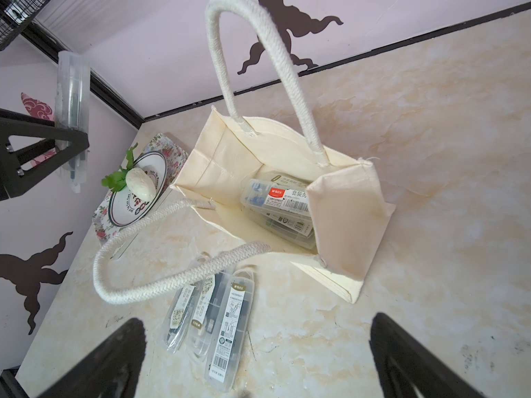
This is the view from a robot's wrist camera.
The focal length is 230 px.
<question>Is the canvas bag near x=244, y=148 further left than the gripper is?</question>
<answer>Yes</answer>
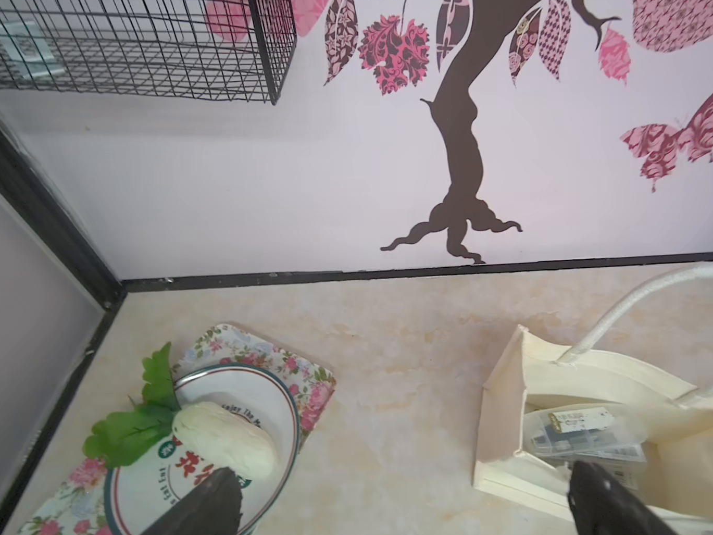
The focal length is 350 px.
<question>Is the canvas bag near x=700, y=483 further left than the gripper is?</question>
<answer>No</answer>
